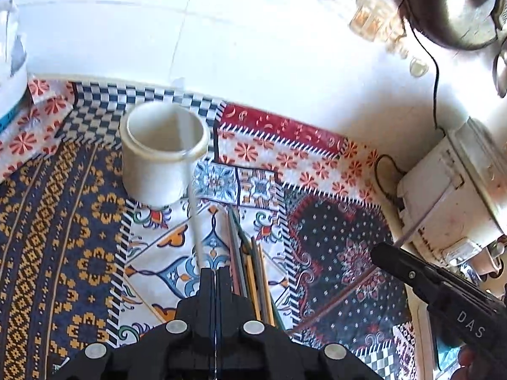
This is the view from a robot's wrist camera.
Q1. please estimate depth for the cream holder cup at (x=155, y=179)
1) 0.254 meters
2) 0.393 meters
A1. 1) 0.254 meters

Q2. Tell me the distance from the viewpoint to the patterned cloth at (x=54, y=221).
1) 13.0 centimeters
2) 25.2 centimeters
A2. 2) 25.2 centimeters

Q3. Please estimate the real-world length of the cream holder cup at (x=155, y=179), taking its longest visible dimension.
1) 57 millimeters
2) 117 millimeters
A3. 2) 117 millimeters

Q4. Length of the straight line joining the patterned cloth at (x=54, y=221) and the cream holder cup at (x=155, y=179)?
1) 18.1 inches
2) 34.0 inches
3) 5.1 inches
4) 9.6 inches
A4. 3) 5.1 inches

